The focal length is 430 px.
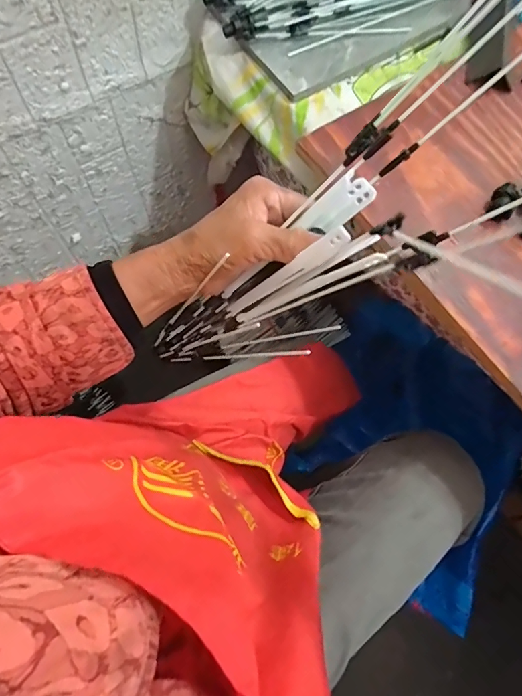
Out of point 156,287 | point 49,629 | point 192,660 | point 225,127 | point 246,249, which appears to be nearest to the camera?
point 49,629

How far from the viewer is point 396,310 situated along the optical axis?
3.832ft

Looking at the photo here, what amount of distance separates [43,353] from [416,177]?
15.80 inches

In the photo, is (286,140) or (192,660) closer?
(192,660)

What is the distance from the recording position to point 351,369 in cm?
122.0

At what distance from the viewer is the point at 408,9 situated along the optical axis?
0.532 m

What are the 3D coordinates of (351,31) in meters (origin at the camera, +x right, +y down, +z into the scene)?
(0.111, -0.387, 0.524)

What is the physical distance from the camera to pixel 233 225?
11.46 inches

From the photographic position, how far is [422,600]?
984 mm

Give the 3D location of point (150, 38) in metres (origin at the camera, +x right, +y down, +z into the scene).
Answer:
(-0.139, -0.389, 0.539)

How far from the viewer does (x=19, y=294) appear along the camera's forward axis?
313 millimetres

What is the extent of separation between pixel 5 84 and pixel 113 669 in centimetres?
58.2

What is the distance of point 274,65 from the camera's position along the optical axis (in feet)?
1.643

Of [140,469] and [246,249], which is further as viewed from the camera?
[246,249]

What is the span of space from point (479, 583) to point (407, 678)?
0.277 m

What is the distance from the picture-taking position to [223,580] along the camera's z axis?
196mm

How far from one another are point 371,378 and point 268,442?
70.7 cm

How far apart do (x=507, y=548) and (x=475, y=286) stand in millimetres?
949

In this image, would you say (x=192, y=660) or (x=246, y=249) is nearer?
(x=192, y=660)

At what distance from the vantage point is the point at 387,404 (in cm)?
115.6

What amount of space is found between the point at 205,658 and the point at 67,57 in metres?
0.605

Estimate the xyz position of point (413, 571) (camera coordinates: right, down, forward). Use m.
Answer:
(0.162, 0.237, 0.455)

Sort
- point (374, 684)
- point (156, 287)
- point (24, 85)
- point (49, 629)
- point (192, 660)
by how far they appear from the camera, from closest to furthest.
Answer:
point (49, 629) → point (192, 660) → point (156, 287) → point (24, 85) → point (374, 684)
